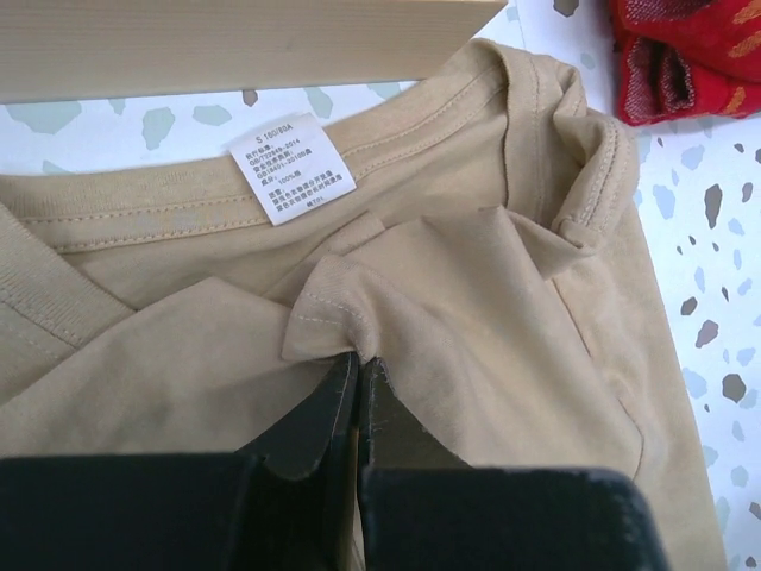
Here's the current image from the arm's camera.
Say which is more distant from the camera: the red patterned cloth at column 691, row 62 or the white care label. red patterned cloth
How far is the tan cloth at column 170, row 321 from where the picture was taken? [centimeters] 13.4
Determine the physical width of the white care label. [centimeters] 3.0
